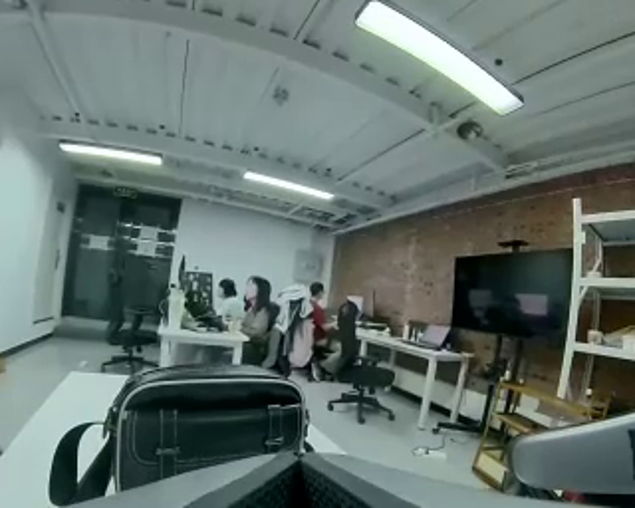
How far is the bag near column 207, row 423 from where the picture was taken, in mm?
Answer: 288
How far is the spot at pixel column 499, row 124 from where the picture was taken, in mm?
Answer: 2464
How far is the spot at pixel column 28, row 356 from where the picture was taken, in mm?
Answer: 2385
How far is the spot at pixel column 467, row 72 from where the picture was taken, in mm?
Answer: 1599
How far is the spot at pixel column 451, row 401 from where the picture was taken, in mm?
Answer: 2781
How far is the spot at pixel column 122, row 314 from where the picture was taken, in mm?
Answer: 2914
